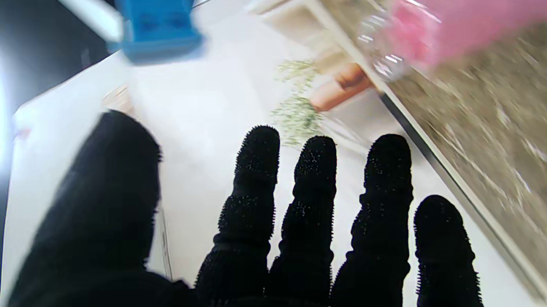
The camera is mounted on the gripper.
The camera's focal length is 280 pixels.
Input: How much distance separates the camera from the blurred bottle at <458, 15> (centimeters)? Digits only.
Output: 17.9
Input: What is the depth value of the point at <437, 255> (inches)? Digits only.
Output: 4.0
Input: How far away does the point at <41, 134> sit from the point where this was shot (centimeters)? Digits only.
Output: 106.4
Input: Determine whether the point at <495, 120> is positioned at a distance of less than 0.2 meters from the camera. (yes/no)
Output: no
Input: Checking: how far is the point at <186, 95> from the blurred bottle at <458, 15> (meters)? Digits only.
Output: 0.866
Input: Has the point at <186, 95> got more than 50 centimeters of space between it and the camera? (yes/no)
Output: yes
